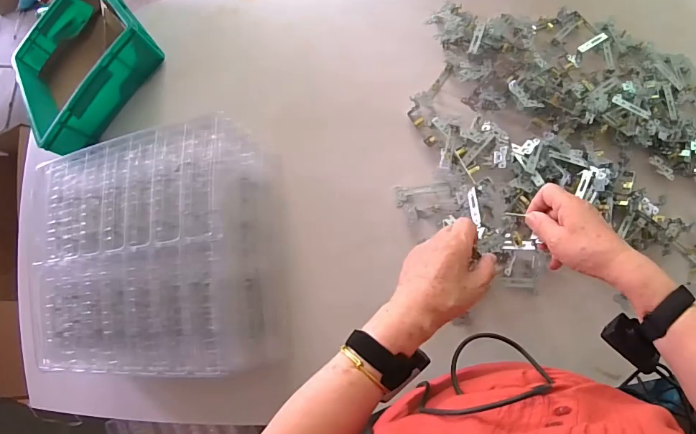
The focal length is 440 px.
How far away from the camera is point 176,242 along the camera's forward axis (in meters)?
0.56

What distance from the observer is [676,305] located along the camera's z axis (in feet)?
1.06

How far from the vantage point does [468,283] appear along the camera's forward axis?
41.8 centimetres

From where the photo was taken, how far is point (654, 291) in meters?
0.33

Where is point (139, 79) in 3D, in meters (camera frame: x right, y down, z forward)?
(-0.478, -0.298, 0.872)

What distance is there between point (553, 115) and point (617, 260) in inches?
14.66

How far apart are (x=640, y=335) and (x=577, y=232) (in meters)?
0.12

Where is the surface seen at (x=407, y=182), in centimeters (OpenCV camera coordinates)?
(9.4, -5.5, 69.7)

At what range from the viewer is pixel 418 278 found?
42.7 cm

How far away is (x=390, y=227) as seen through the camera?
69.1 cm

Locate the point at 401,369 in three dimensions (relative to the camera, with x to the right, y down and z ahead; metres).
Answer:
(0.049, 0.153, 0.426)

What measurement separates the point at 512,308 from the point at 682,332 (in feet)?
1.06

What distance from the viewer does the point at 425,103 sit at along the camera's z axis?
2.362 ft

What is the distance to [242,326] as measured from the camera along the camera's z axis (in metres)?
0.57

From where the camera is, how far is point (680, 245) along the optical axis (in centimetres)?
59.3
